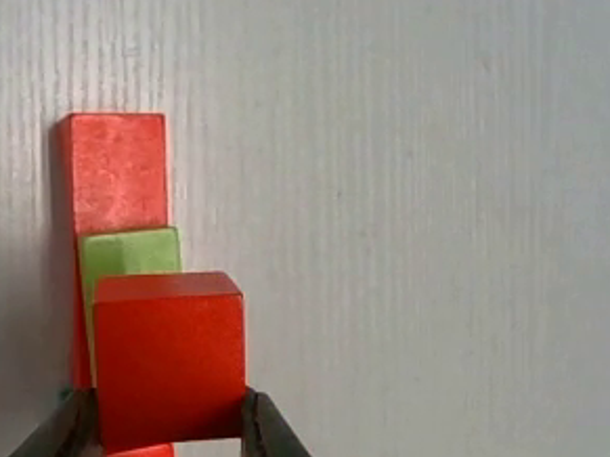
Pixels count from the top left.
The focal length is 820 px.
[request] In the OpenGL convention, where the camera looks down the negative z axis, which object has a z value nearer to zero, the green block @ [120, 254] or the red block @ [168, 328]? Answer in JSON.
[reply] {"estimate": "the red block"}
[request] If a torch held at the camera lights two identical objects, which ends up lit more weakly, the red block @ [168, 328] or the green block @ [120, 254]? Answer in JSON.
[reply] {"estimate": "the green block"}
